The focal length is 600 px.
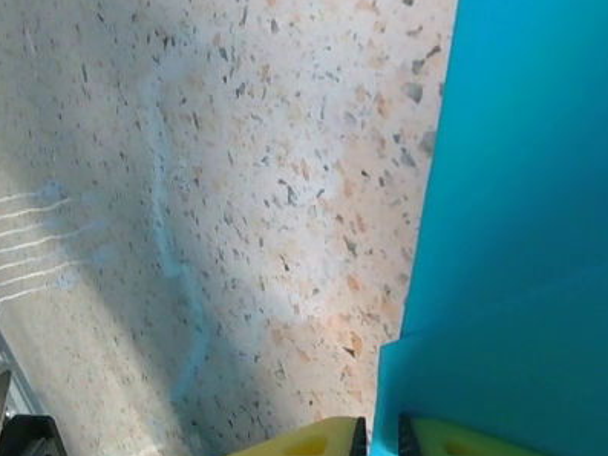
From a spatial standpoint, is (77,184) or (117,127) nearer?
(117,127)

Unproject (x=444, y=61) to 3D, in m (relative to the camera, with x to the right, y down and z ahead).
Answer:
(0.017, -0.020, 0.071)

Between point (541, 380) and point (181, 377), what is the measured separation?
0.453ft

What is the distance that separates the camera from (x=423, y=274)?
0.260ft

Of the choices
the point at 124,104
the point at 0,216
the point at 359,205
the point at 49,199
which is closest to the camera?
the point at 359,205

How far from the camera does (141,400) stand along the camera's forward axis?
0.765ft

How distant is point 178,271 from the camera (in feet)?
0.542

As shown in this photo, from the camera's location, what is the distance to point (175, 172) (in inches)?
5.88

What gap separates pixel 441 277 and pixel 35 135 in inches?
8.89

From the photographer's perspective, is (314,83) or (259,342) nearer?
(314,83)

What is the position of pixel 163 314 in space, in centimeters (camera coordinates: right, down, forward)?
(-4.2, 2.6, 18.6)

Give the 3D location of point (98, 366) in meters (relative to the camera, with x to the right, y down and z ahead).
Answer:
(-0.090, 0.061, 0.278)

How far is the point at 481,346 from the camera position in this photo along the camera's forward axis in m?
0.074

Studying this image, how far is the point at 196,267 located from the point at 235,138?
0.045m

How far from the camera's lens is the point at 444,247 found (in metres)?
0.075

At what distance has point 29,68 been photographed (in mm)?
238

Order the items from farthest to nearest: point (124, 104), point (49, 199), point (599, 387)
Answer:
1. point (49, 199)
2. point (124, 104)
3. point (599, 387)

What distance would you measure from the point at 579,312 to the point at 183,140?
0.101 m

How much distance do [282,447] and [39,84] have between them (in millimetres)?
200

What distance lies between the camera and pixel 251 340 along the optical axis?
0.138m

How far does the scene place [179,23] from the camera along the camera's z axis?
12.6 cm

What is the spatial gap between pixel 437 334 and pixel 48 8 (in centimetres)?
17.7

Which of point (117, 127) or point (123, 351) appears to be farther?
point (123, 351)
